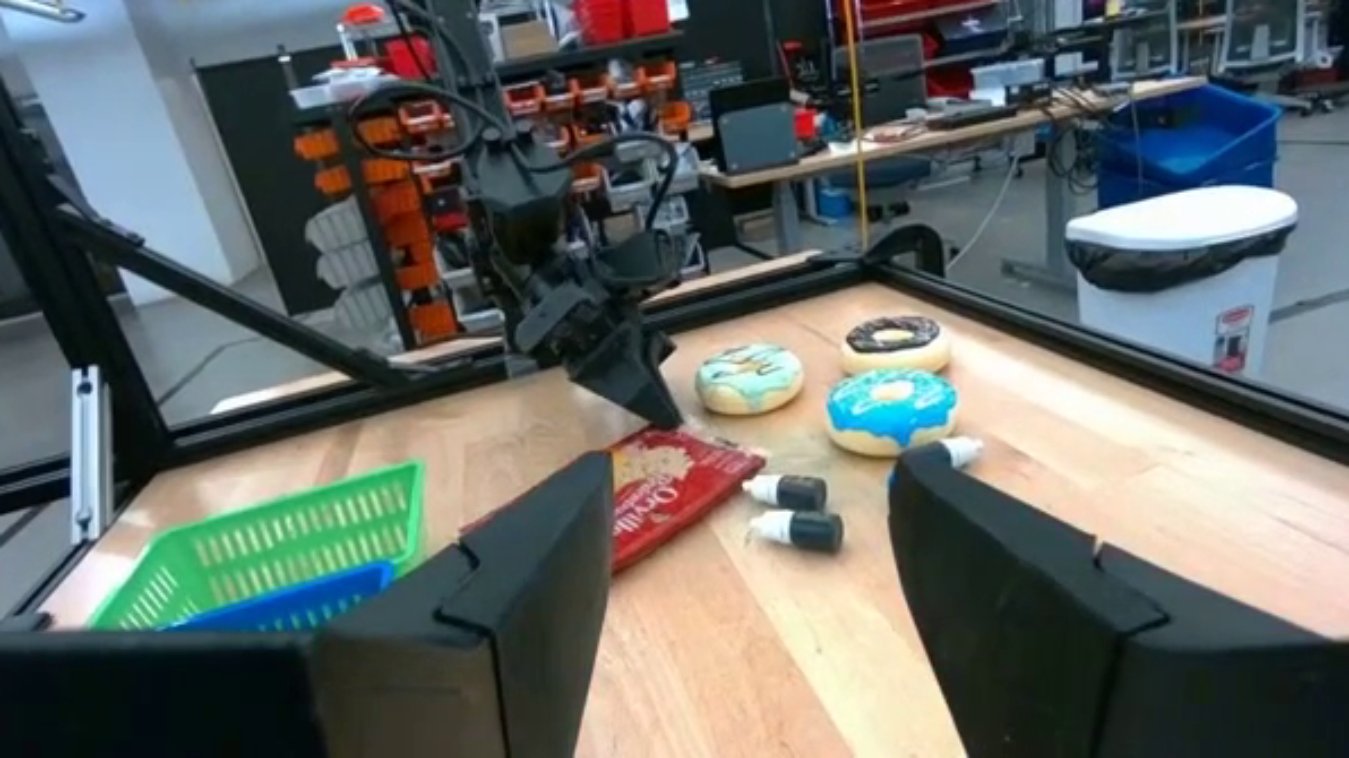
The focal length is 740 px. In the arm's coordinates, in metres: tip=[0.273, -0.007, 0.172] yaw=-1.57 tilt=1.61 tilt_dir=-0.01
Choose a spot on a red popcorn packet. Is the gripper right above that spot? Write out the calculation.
Red popcorn packet: pixel (682, 471)
Where the gripper would land: below the image
Error right in the image ≈ -0.041 m
Error up in the image ≈ 0.317 m
Image right, in the arm's axes = (cos(yaw), sin(yaw)) = (cos(-1.57), sin(-1.57)) = (0.001, -1.000)
Image up, in the arm's axes = (-sin(yaw), cos(yaw)) = (1.000, 0.001)
Move = error right × image right + error up × image up = -0.041 × (0.001, -1.000) + 0.317 × (1.000, 0.001) = (0.317, 0.041) m
New position = tip + move = (0.273, -0.007) + (0.317, 0.041) = (0.590, 0.034) m
Length of the move = √(0.317² + 0.041²) = 0.320 m
Lined up (within 0.02 m)? 0.320 ≥ 0.02, so no
